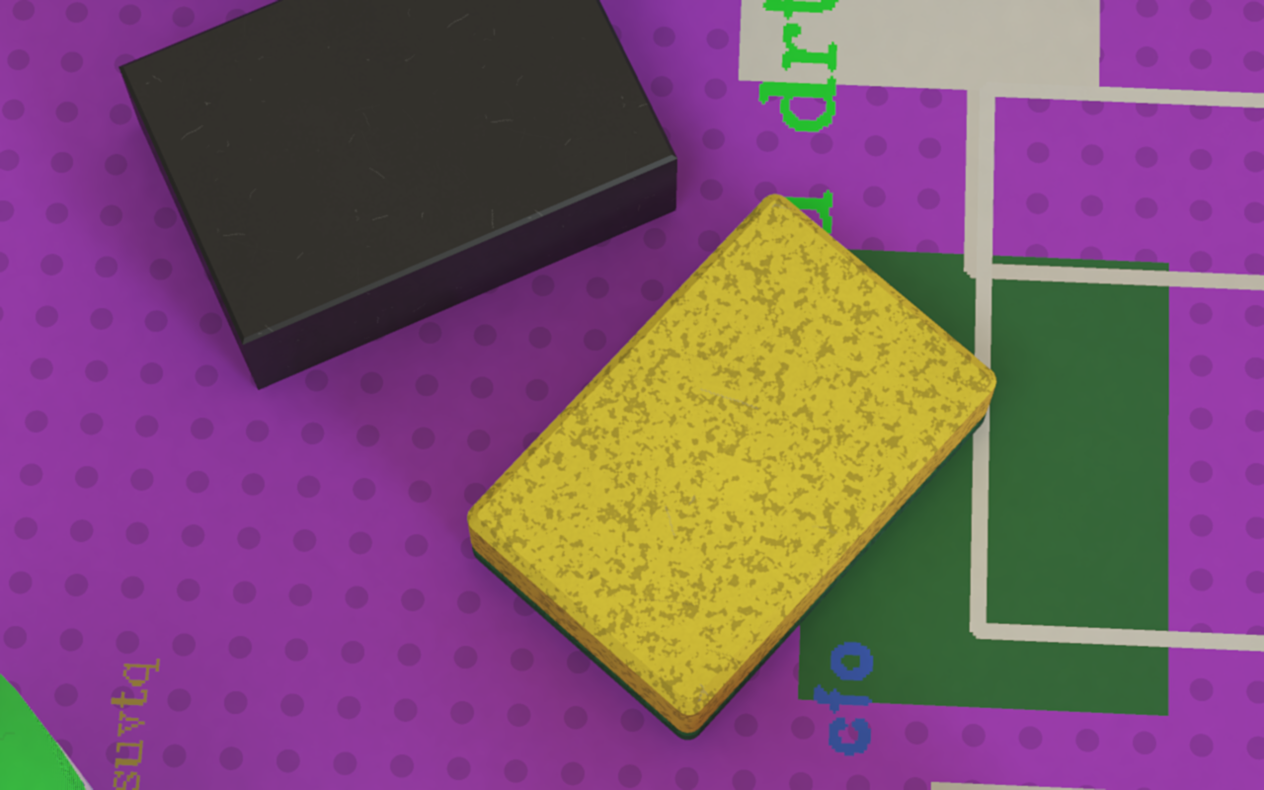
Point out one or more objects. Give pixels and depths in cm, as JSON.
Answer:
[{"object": "sponge", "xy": [730, 465], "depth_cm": 66.0}]

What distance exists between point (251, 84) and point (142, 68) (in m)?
0.021

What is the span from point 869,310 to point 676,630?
0.233 ft

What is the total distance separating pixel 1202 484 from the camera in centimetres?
68.5

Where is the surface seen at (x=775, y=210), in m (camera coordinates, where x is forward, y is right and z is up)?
(0.674, 0.027, 0.035)

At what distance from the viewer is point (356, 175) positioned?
67.2cm

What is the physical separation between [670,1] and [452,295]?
7.7 centimetres

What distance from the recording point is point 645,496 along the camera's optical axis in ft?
2.159

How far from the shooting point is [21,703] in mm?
482

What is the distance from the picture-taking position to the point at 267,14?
0.682 m

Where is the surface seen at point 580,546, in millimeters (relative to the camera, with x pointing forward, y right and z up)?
(655, -9, -28)

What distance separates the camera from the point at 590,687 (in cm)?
67.4

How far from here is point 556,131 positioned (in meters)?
0.674

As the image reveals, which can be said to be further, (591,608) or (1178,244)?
(1178,244)

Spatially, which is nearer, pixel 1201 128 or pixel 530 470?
pixel 530 470

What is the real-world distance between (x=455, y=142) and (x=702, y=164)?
56 mm

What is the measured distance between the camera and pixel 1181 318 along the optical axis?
0.695m

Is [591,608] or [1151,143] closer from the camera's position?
[591,608]
